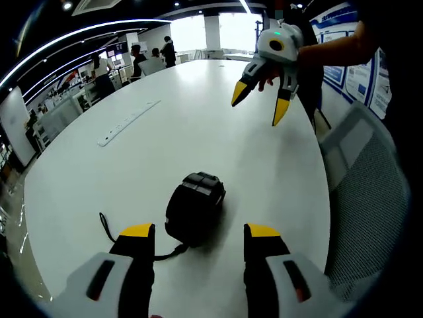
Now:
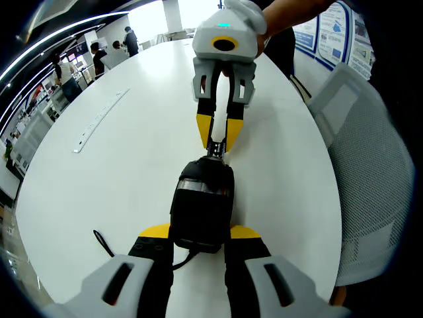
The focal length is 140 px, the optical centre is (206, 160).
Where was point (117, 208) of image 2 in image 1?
[127, 200]
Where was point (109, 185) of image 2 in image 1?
[125, 180]
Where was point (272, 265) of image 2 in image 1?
on the gripper
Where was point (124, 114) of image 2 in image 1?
[152, 122]
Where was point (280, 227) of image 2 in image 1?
hidden
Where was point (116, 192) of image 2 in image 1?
[130, 187]
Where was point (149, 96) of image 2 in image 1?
[177, 111]
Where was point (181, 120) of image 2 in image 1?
[200, 140]
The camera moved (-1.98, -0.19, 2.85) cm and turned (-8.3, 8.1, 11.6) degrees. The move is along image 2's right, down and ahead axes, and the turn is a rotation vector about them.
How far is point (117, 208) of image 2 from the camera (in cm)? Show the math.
Match in image 1: (127, 200)
Lens distortion: too large to triangulate
Depth by eye: about 17.1 cm
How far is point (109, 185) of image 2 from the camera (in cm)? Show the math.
Match in image 1: (125, 180)
Lens distortion: too large to triangulate
Depth by eye: about 19.3 cm
